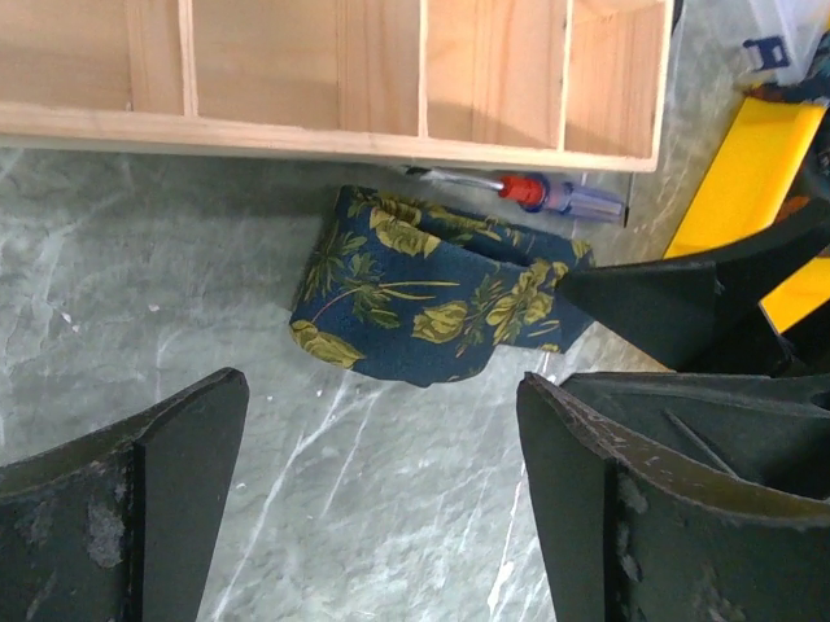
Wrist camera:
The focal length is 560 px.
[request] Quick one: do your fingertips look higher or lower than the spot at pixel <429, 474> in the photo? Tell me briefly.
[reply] The fingertips are higher in the photo.
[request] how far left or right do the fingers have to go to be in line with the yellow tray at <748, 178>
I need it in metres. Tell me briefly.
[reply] For the yellow tray at <748, 178>: 0.246 meters to the right.
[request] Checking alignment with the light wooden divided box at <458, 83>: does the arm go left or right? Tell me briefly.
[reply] Looks like right.
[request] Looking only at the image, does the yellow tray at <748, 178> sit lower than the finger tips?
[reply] No.
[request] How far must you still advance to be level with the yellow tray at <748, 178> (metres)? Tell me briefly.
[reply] Around 0.240 meters to go.
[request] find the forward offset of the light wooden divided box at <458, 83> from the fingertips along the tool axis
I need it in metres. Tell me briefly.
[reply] 0.164 meters.
